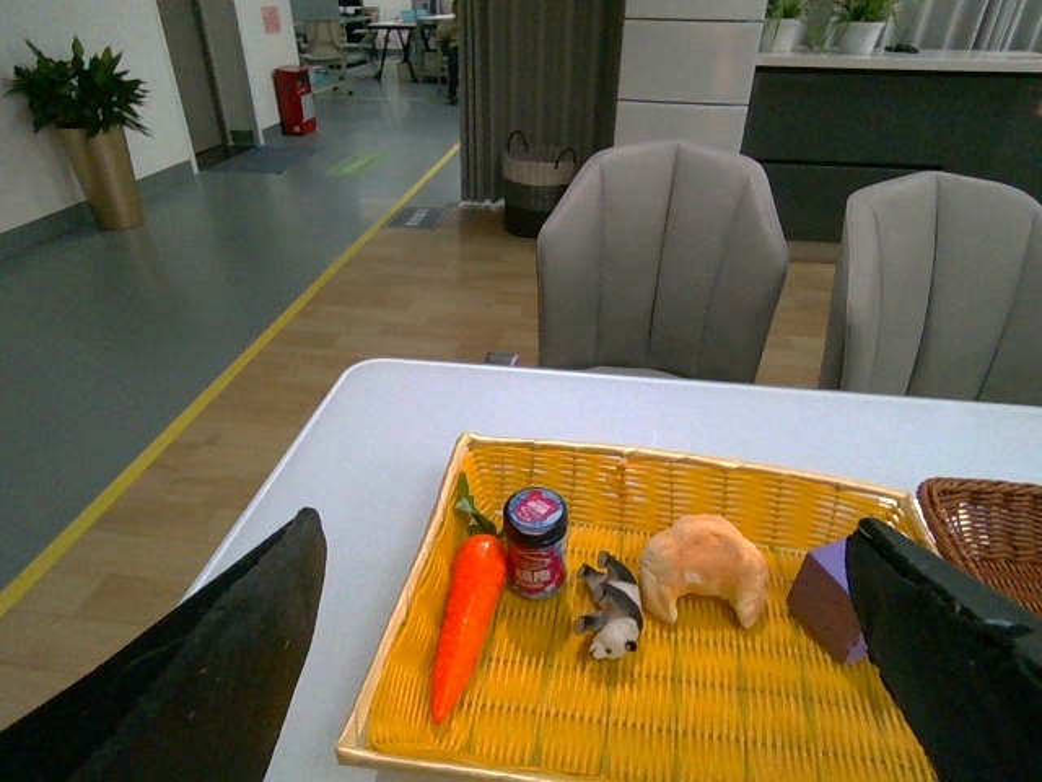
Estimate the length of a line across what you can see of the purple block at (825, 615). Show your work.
Real size ≈ 7.8 cm
Endpoints: (812, 550), (834, 659)
Apparent size = √((834 − 812)² + (659 − 550)²) = 111 px
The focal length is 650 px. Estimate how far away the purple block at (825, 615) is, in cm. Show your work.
Depth = focal length × real size ÷ apparent size = 650 × 7.8 ÷ 111 = 45.7 cm
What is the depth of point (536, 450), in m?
0.56
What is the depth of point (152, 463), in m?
1.86
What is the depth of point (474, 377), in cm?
82.0
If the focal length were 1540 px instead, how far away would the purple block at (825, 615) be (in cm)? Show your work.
Depth = focal length × real size ÷ apparent size = 1540 × 7.8 ÷ 111 = 108.2 cm
